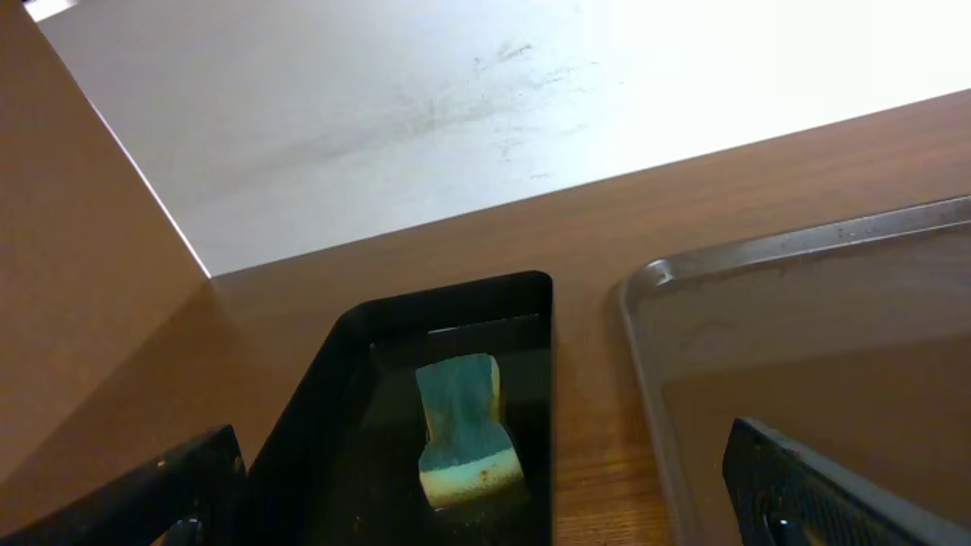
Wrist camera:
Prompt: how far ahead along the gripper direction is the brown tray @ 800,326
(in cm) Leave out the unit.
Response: 19.6

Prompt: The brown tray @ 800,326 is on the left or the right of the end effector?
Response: right

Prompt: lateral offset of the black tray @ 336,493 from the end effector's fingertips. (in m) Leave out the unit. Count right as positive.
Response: -0.096

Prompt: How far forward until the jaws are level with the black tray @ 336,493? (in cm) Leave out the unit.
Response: 14.9

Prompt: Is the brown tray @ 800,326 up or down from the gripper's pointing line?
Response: down

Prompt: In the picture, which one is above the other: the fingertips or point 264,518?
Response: the fingertips

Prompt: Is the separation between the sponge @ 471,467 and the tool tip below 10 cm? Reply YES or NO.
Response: NO

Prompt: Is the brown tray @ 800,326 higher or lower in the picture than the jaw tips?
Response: higher

